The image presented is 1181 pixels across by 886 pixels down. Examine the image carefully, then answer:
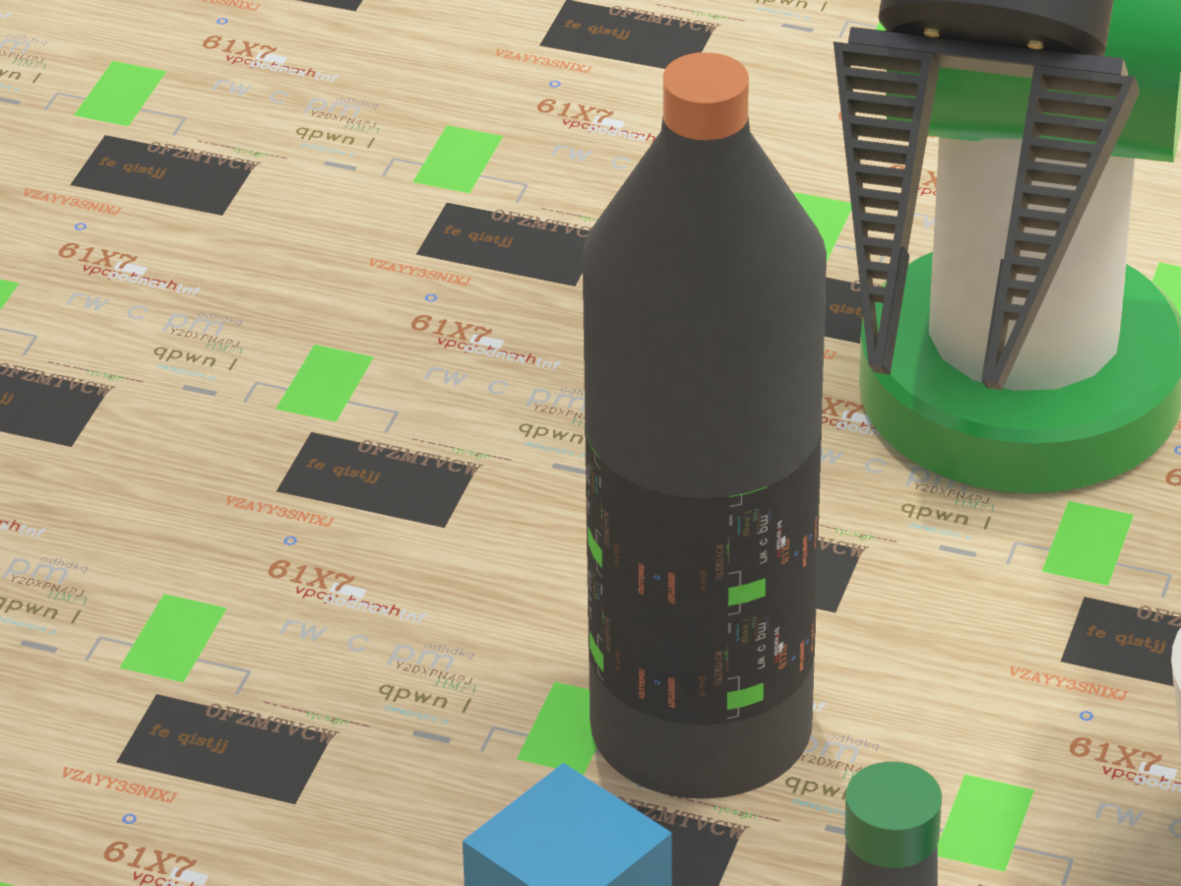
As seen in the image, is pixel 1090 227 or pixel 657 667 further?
pixel 1090 227

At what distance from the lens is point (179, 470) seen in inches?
71.65

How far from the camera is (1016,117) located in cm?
169.8

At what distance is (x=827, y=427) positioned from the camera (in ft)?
6.023

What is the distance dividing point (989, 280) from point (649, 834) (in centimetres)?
31.6

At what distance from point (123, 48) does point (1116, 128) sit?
0.772m

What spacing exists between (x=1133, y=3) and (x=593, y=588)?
0.308m

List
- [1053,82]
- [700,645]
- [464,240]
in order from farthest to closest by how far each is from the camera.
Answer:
[464,240]
[700,645]
[1053,82]

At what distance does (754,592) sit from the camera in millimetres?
1604

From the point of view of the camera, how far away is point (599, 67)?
2037 mm

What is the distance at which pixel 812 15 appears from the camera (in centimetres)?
206.7

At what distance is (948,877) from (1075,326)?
266 mm

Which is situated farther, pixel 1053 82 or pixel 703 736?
pixel 703 736

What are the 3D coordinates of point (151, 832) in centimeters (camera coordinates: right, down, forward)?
(-16.9, 15.0, 165.9)

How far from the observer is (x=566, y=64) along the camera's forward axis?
203.9cm

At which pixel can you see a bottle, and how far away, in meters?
(703, 451), 1.553 meters

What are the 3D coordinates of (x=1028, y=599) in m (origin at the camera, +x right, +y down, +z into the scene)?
(0.178, 0.063, 1.753)

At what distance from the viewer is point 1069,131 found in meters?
1.396
